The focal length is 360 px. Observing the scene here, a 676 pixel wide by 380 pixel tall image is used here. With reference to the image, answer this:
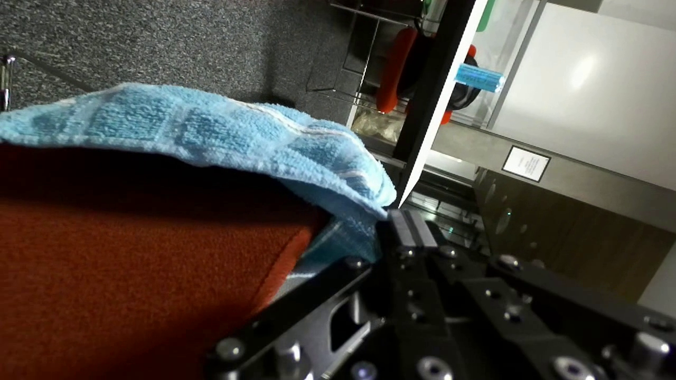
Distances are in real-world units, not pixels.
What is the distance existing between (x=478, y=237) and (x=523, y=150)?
15.171ft

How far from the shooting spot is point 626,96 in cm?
282.9

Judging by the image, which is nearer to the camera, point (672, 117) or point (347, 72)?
point (347, 72)

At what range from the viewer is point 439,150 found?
324.7 centimetres

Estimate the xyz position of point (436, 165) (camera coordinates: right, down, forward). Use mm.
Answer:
(2089, -475, 7272)

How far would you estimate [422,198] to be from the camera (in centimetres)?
746.9

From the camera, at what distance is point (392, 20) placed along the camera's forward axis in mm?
1780

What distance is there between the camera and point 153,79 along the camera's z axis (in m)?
1.000

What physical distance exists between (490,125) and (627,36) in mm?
1137

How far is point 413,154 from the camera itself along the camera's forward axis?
1.116m

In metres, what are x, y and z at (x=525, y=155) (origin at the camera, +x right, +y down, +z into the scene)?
(1.610, -0.281, 3.024)

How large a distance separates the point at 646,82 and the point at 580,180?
865 mm

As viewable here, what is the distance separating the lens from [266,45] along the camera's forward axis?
1.453 m

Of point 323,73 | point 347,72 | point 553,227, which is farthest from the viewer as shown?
point 553,227

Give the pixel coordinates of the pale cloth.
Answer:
[221,130]

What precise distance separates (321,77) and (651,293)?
3.310 metres

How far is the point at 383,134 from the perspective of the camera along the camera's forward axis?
112.00 inches

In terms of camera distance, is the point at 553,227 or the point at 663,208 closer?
the point at 663,208
